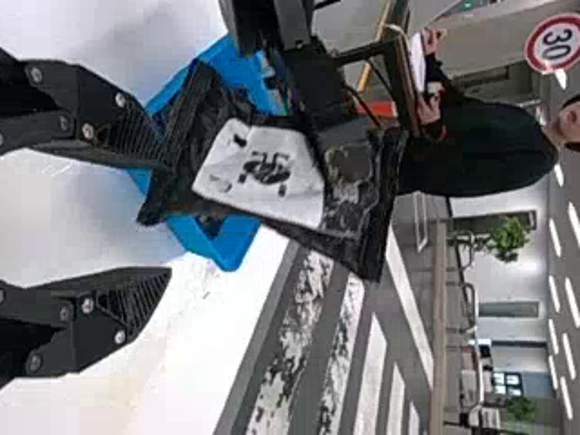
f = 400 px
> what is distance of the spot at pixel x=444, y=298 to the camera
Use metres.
7.75m
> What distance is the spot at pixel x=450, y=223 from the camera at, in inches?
361in
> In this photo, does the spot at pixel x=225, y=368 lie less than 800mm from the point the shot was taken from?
yes
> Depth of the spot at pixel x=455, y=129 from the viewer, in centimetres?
144cm
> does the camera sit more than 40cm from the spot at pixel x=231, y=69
yes
